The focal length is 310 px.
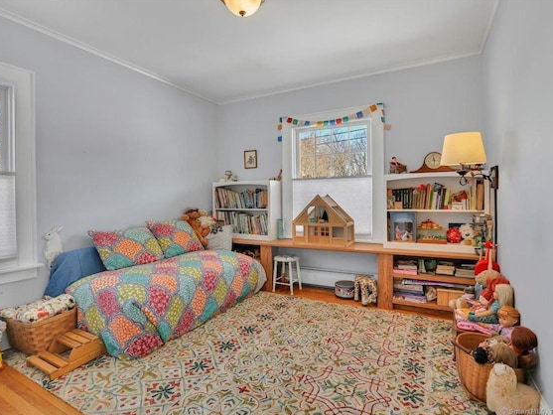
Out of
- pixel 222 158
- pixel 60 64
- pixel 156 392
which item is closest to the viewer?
pixel 156 392

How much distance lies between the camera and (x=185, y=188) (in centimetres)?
400

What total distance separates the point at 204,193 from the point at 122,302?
2310mm

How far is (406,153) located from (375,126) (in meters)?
0.46

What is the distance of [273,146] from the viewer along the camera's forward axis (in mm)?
4125

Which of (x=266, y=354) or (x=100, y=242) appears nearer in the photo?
(x=266, y=354)

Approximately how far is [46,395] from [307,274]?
2.76 m

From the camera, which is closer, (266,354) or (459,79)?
(266,354)

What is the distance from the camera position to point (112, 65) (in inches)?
122

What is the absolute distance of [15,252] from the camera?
2.37m

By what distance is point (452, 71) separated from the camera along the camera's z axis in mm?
3189

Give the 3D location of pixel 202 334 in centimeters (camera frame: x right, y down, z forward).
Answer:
(-62, 106, 256)

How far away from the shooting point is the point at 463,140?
224 centimetres

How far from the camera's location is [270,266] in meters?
3.81

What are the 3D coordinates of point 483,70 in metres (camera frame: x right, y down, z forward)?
(2.00, -1.32, 3.00)

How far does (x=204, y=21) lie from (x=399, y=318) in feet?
10.2

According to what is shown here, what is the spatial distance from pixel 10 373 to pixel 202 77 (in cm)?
323

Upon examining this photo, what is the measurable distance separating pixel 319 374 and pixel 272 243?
1.88 metres

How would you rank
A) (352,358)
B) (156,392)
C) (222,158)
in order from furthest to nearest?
(222,158)
(352,358)
(156,392)

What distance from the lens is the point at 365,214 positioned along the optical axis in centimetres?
362

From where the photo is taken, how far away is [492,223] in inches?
101

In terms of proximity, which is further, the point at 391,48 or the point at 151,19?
the point at 391,48

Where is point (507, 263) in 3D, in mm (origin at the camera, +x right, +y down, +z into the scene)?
(1614, 392, 2167)
